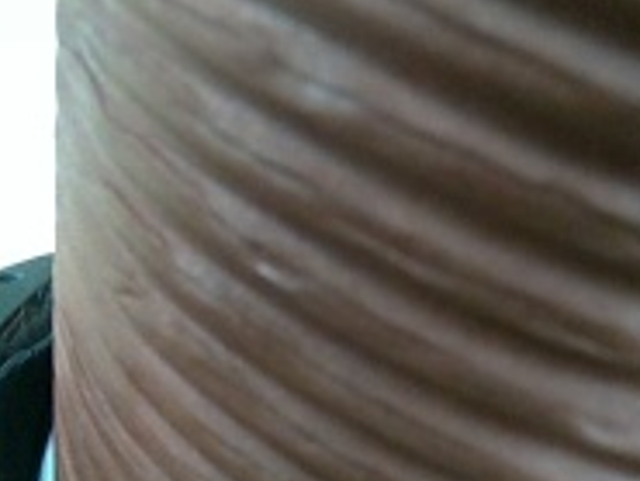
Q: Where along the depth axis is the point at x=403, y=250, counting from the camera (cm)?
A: 4.5cm
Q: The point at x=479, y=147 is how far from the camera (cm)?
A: 4.2cm
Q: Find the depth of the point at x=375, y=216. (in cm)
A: 4.5cm
